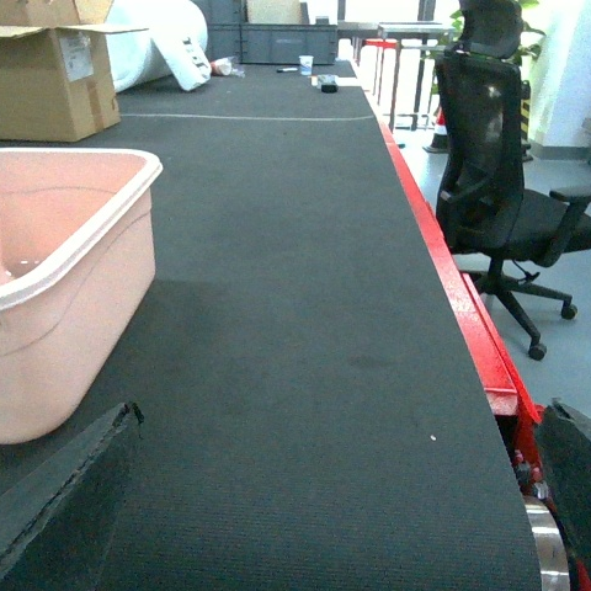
the box @ (11,297) forward distance from tips along the gripper's pointing direction (inches) = 6.4
sideways move to the box @ (11,297) (inches) = left by 6.6
